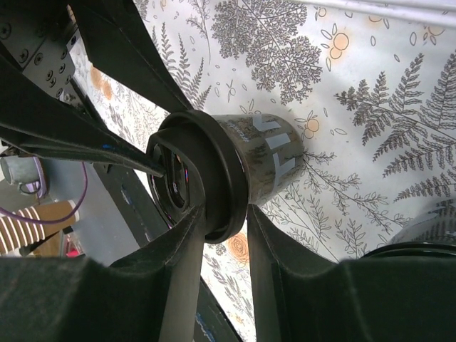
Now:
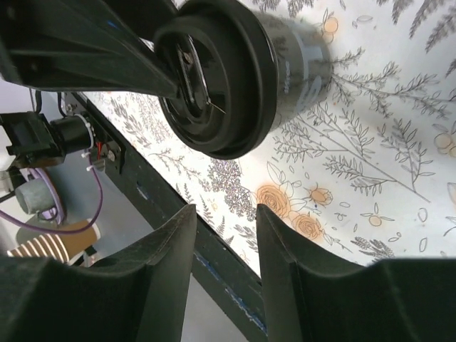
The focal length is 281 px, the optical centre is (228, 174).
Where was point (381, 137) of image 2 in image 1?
[337, 229]
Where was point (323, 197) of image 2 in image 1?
hidden
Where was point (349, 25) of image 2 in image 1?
[327, 131]
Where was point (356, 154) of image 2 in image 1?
[315, 234]
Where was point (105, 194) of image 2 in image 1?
[89, 185]
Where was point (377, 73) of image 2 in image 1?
[342, 178]
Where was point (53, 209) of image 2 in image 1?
[36, 183]
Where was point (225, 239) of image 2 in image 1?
hidden
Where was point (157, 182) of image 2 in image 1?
[140, 192]
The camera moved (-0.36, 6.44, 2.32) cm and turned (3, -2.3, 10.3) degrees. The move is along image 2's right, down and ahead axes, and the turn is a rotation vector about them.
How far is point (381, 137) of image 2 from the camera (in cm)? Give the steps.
Match in image 1: (337, 229)
Lens distortion: small
With the camera's turn undone = (337, 229) rotated by (-3, 2.3, -10.3) degrees = (361, 223)
Parallax in y = 223 − 137 = 86 px
Pixels from centre = 223 − 174 = 49 px
Depth = (focal length × move down − pixels from centre × move ahead) ÷ parallax = (281 × 6.44 − 49 × 2.32) ÷ 86 = (1809.64 − 113.68) ÷ 86 = 1695.96 ÷ 86 = 19.7 cm
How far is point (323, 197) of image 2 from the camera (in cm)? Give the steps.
Match in image 1: hidden, so can't triangulate
Estimated depth ≈ 24.4 cm
